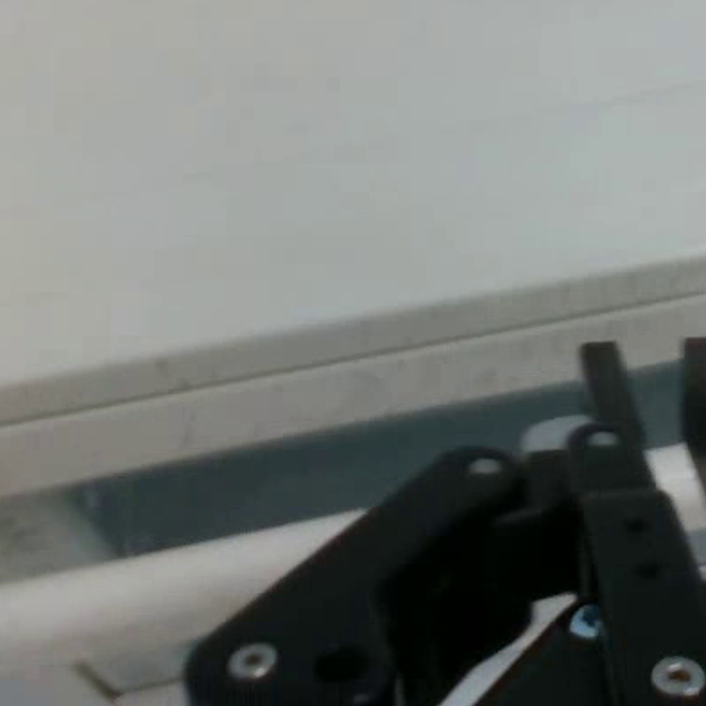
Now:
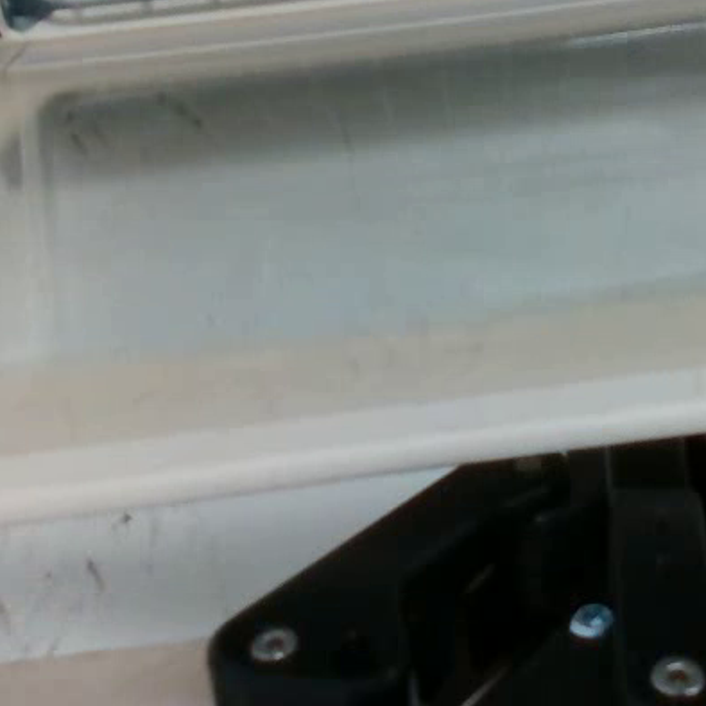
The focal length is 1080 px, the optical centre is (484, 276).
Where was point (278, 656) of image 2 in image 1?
on the gripper
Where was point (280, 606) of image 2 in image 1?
on the gripper
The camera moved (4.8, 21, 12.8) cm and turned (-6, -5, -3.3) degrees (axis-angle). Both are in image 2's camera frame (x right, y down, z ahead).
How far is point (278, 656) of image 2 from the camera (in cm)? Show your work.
Match in image 1: it moves with the camera, so can't triangulate
Depth ≈ 10.7 cm
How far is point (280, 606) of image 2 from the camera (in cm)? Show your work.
Match in image 1: it moves with the camera, so can't triangulate
Depth ≈ 11.5 cm
